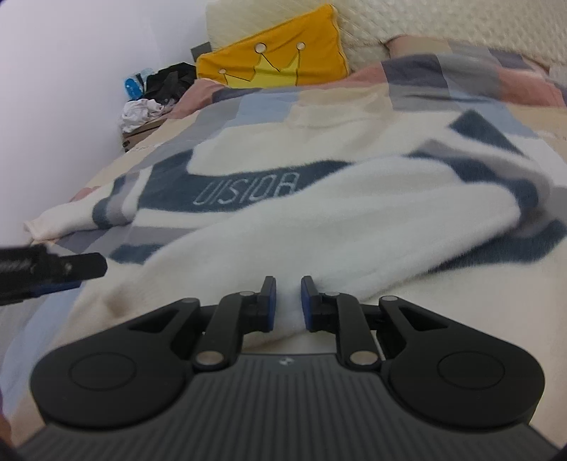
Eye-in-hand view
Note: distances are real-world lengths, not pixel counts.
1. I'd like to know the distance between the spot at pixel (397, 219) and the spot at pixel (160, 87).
132.7 centimetres
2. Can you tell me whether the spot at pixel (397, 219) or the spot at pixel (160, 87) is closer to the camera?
The spot at pixel (397, 219)
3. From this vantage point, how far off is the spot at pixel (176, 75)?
106.4 centimetres
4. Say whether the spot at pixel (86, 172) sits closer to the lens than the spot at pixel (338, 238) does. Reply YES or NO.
NO
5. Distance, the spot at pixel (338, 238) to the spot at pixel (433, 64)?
66.4 centimetres
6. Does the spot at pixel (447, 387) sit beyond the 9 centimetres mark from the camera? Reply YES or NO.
NO
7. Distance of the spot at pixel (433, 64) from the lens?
53.9 centimetres
